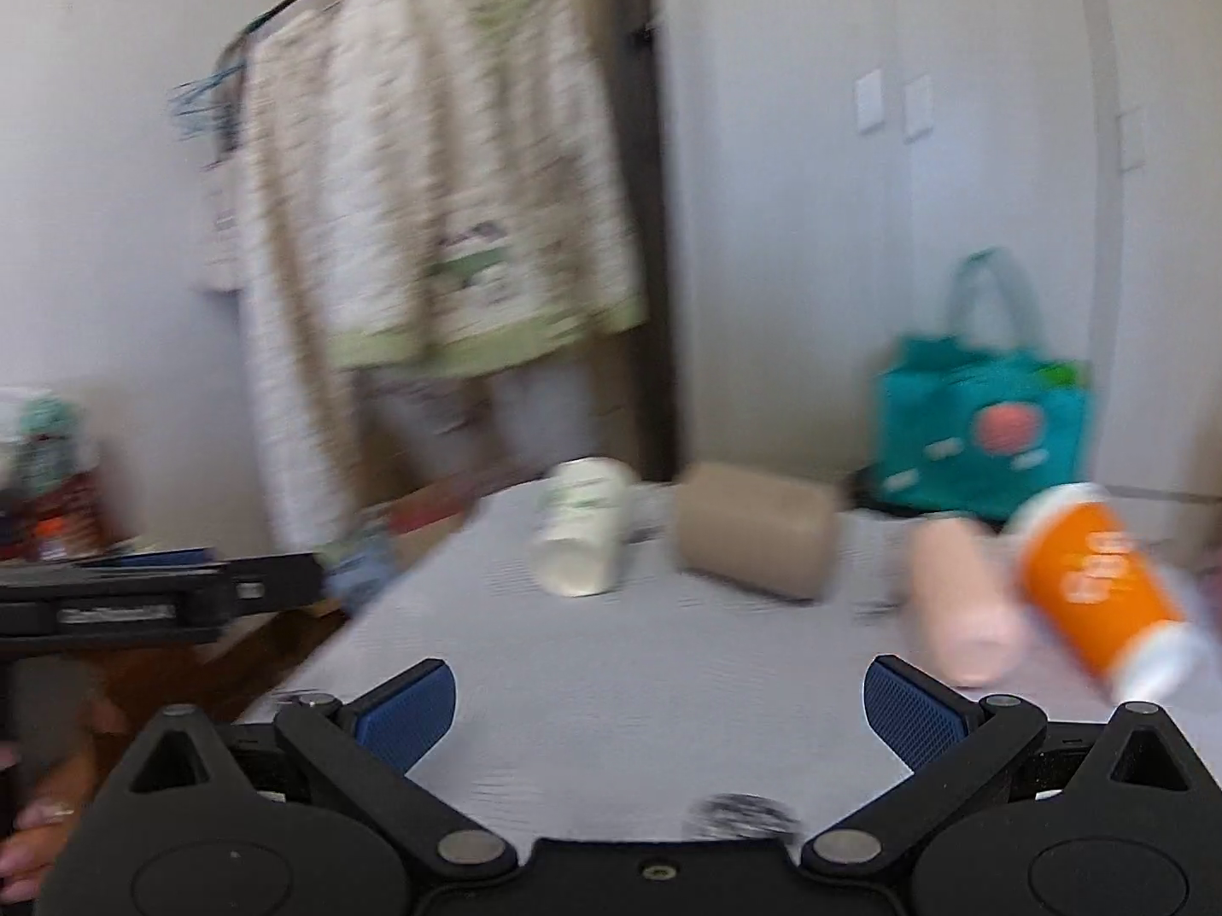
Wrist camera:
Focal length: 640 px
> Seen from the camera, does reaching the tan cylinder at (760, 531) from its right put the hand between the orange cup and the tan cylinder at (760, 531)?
yes
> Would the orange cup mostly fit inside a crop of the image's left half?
no
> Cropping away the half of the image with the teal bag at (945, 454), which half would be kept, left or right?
left
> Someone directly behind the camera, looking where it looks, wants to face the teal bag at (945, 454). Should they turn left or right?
right
